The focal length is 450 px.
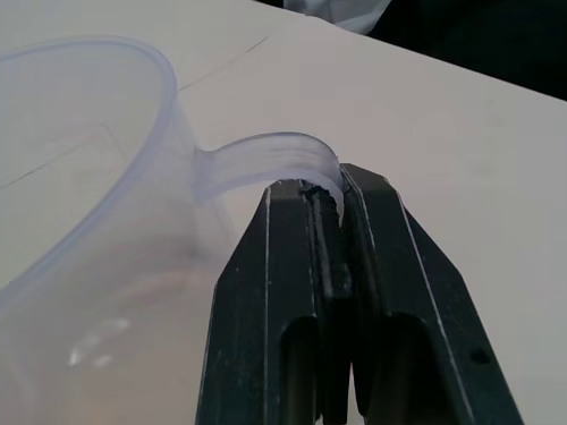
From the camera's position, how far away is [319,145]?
9.3 cm

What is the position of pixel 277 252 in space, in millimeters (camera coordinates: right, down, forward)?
(-1, 6, 65)

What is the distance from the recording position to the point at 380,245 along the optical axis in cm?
6.5

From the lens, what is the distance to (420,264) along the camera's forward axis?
0.208 feet

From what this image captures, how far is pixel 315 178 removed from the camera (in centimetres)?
8.8

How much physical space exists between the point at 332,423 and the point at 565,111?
235 millimetres

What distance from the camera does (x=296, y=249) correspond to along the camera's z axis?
0.214ft

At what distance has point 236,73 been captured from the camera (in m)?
0.324

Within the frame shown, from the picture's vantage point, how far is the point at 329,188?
0.083m

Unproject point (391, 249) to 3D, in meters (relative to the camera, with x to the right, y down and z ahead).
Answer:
(0.016, 0.005, 0.064)

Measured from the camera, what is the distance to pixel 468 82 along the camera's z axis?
0.268m

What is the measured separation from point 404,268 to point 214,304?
0.088 ft

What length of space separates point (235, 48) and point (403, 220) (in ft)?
1.070

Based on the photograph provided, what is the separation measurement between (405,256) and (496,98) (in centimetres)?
22.8

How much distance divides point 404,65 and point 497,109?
0.257ft

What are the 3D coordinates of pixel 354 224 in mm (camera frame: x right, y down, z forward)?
(11, 2, 70)

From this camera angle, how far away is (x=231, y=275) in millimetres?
64
